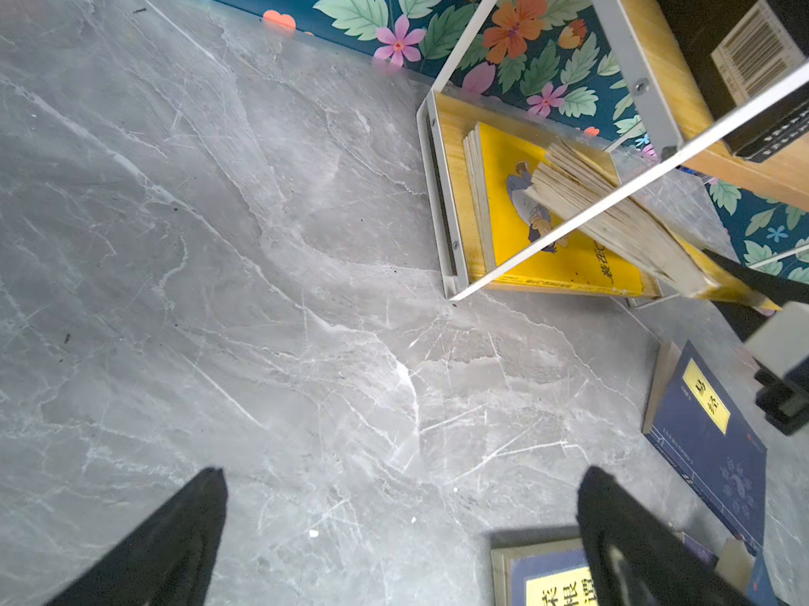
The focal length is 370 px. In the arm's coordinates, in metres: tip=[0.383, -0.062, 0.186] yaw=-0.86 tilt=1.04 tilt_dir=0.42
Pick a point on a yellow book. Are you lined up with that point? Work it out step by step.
Yellow book: at (577, 266)
Where the gripper would land if it went straight down: (277, 496)
Offset right in the image ≈ 0.249 m
Offset up in the image ≈ 0.185 m
Image right, in the arm's axes = (cos(yaw), sin(yaw)) = (cos(-0.86), sin(-0.86)) = (0.652, -0.758)
Image up, in the arm's axes = (-sin(yaw), cos(yaw)) = (0.758, 0.652)
Move = offset right · image right + offset up · image up = 0.249 · (0.652, -0.758) + 0.185 · (0.758, 0.652) = (0.303, -0.068) m
Target = tip + move = (0.383, -0.062) + (0.303, -0.068) = (0.686, -0.130) m
Distance to move = √(0.303² + (-0.068)²) = 0.311 m
Lined up (within 0.02 m)? 0.311 ≥ 0.02, so no
